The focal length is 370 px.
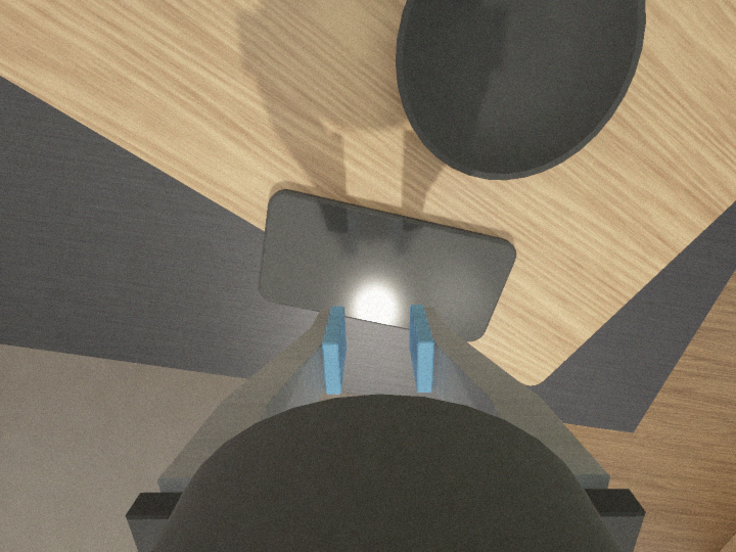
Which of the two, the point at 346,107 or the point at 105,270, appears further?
the point at 105,270

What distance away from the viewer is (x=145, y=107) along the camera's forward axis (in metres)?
0.187

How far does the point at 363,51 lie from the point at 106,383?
674 mm

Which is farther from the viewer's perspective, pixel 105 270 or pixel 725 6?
pixel 105 270

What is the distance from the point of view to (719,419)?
1.301 meters

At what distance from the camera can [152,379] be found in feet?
2.089

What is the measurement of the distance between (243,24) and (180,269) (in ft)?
0.446

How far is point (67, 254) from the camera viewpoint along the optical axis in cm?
22.0

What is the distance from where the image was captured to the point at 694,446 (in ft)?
4.441

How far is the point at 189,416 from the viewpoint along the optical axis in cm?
58.1

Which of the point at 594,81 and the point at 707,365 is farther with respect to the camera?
the point at 707,365

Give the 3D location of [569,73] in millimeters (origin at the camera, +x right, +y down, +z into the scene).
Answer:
(95, -95, 174)

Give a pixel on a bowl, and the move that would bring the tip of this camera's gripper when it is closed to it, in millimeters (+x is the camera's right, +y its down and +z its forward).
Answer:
[514,78], offset (66, -117, 15)

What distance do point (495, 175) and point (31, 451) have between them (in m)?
0.655

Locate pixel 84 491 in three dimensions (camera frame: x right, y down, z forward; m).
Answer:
(-0.348, 0.264, 0.454)

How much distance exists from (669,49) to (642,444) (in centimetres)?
162.5

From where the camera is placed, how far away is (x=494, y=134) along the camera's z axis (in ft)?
0.608

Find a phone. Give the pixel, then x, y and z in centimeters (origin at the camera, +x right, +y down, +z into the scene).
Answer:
(379, 264), at (0.7, -0.7, 21.2)

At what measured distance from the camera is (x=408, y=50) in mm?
159
